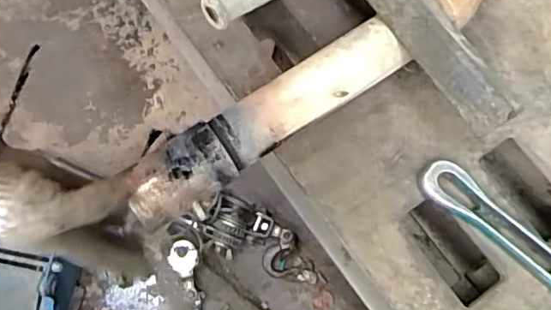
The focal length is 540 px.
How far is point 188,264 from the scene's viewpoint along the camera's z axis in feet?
3.347

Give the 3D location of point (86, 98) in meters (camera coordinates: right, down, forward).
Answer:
(-0.406, -0.120, 1.145)

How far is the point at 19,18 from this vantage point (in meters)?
1.216

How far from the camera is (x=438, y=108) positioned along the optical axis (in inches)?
23.04

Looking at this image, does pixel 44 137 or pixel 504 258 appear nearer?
pixel 504 258

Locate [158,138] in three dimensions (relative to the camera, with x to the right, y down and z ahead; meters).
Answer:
(-0.246, -0.035, 1.132)

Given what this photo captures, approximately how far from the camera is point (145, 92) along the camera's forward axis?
1.168m

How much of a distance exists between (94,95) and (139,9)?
22.6 centimetres

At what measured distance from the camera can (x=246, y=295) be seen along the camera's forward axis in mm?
1052

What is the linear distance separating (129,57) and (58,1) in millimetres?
229

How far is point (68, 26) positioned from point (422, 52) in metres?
0.949

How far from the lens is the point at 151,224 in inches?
19.60

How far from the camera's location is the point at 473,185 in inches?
21.62

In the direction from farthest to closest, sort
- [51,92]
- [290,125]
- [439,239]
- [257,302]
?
1. [51,92]
2. [257,302]
3. [439,239]
4. [290,125]

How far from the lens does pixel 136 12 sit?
1.217m

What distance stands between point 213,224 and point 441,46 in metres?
0.639

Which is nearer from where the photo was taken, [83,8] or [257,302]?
[257,302]

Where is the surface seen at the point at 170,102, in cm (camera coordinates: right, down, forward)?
(-22.6, -11.3, 115.2)

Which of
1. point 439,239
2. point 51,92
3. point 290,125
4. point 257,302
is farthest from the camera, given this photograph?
point 51,92

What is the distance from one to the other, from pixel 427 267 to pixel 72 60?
0.944 metres

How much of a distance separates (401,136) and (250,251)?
22.66 inches

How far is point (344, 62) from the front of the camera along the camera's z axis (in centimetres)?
53.4

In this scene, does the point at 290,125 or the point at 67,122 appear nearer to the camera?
the point at 290,125
